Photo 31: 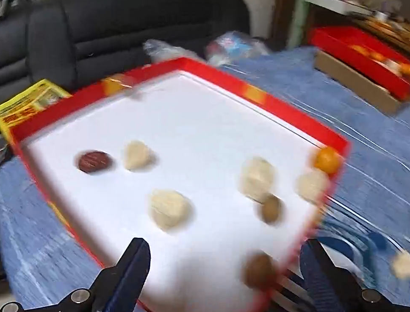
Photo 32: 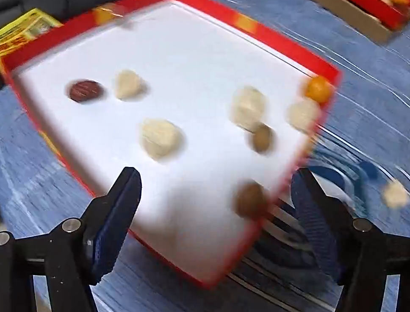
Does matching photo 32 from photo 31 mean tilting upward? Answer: no
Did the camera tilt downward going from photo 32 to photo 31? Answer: no
